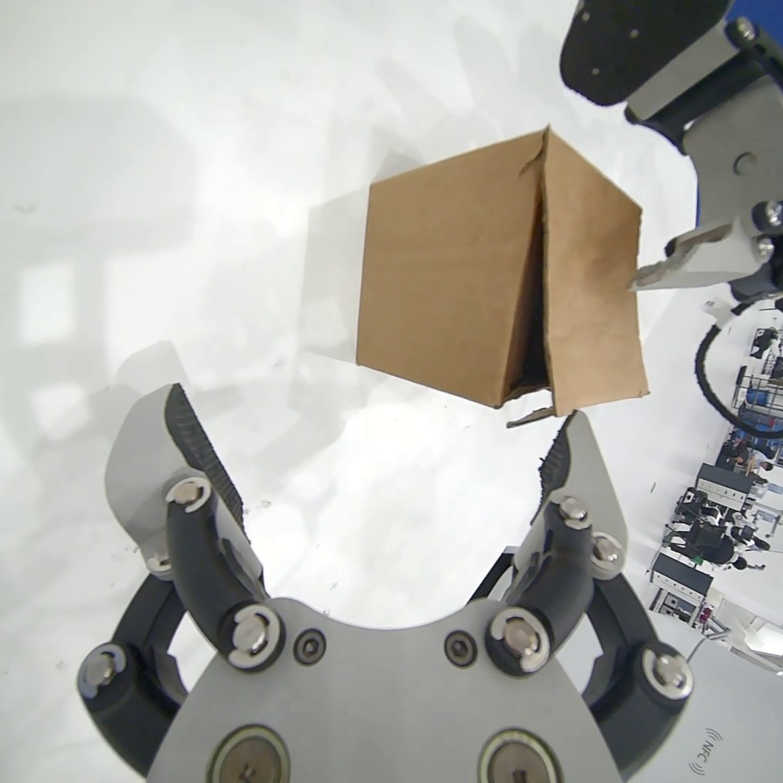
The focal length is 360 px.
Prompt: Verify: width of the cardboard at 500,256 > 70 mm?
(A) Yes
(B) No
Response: A

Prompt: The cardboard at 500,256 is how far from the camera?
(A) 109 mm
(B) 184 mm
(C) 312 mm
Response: A

